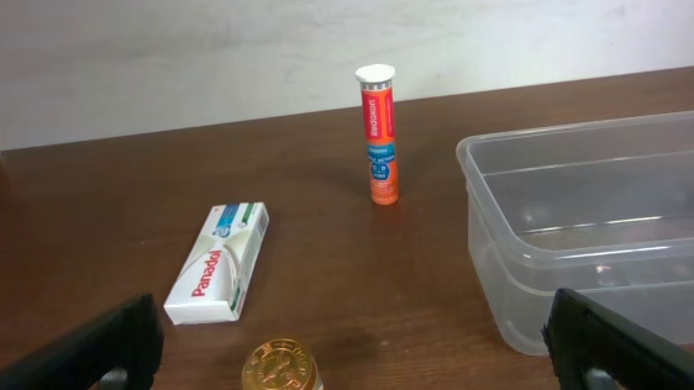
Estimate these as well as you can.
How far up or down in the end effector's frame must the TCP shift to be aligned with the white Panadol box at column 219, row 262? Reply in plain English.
Go 5.3 inches down.
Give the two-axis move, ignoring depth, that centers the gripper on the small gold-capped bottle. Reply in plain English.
Go 1.6 inches left and 4.5 inches down.
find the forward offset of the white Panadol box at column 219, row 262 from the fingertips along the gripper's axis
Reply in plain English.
About 7.3 inches along the axis.
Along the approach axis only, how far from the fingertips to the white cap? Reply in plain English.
10.7 inches or so.
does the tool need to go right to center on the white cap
Yep.
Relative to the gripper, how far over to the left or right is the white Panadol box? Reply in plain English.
Around 4.4 inches left.
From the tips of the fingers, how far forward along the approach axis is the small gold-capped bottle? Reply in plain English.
2.9 inches from the fingertips.
